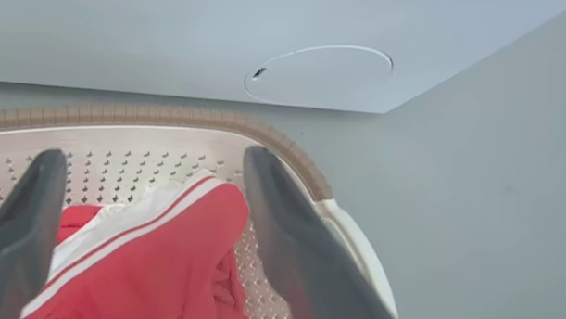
Q1. Which would the camera see as farther away: the point at [399, 234] or the clothes at [132, 295]?
A1. the point at [399, 234]

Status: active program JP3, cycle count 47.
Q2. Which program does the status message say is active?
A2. The active program is JP3.

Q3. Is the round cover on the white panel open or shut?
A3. Shut

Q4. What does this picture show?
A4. A gripper's two dark fingers reach over a light-coloured laundry basket holding red and white fabric, next to a white panel with a round cover.

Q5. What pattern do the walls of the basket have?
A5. They are perforated with many small holes arranged in rows.

